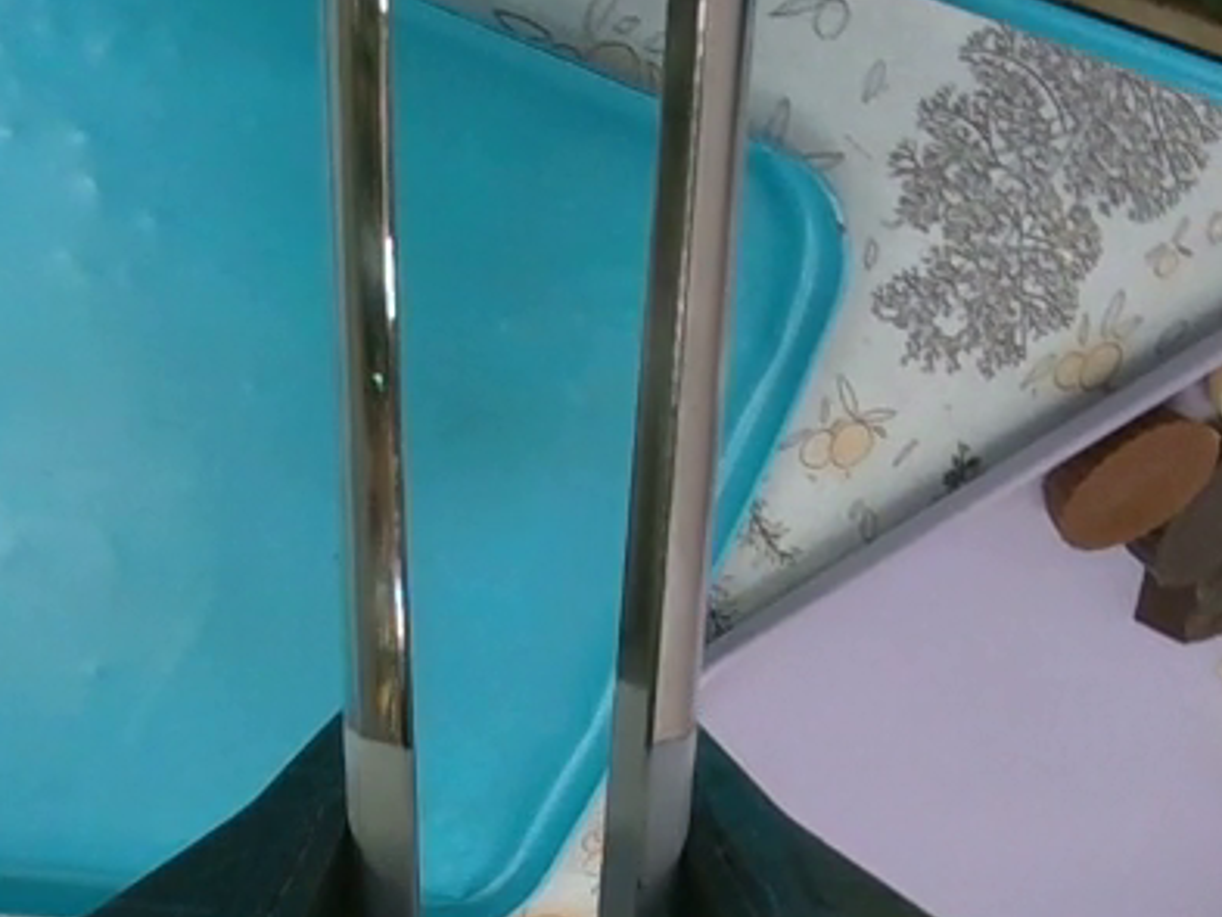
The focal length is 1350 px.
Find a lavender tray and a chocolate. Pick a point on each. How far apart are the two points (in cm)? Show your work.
Lavender tray: at (1012, 750), depth ≈ 33.9 cm
Chocolate: at (1120, 486), depth ≈ 28.2 cm
Offset across the image ≈ 6.4 cm
Depth offset = 33.9 - 28.2 = 5.7 cm
Total distance = √(offset across the image² + depth offset²) = √(6.4² + 5.7²) = 8.6 cm
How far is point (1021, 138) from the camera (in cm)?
25.6
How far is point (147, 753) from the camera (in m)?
0.264
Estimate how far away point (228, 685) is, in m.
0.261
